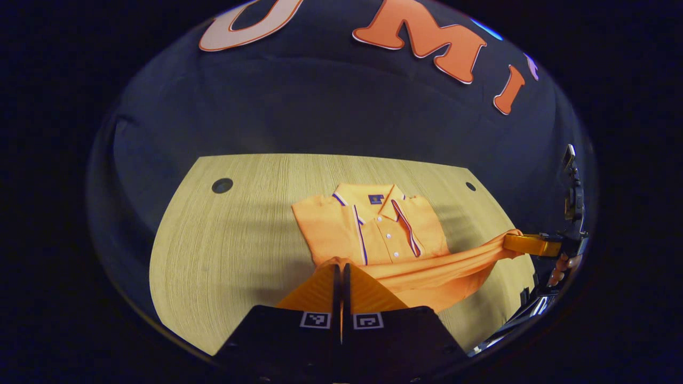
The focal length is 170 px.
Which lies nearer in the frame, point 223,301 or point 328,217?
point 223,301

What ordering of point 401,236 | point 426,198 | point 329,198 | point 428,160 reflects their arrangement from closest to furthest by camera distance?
point 401,236 → point 329,198 → point 426,198 → point 428,160

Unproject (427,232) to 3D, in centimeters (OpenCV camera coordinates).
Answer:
(18.8, 9.1, 32.8)

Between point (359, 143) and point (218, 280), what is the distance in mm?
517

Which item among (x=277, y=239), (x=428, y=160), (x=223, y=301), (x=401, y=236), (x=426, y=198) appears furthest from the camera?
(x=428, y=160)

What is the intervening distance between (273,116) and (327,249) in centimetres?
37.6

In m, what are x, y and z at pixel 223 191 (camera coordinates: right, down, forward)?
(-0.277, -0.009, 0.337)

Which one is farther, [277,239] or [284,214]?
[284,214]

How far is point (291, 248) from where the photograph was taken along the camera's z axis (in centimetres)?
27.0

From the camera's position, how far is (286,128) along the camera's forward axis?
408 millimetres

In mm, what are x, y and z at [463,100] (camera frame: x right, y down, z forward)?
(368, -321, 332)

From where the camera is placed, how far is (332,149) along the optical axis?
500 millimetres

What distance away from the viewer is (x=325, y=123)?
414 mm

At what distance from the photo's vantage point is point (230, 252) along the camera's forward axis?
0.235 m

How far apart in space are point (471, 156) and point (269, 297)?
2.858 ft

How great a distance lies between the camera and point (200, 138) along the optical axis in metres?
0.348

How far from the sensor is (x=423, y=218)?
1.169 feet

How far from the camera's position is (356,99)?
0.358 metres

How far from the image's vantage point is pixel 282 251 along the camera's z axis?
10.31 inches

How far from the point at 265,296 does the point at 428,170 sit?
0.642 meters

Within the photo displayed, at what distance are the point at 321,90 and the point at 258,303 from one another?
0.487m

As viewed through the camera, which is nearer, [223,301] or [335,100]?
[223,301]

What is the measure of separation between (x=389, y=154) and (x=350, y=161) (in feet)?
0.470
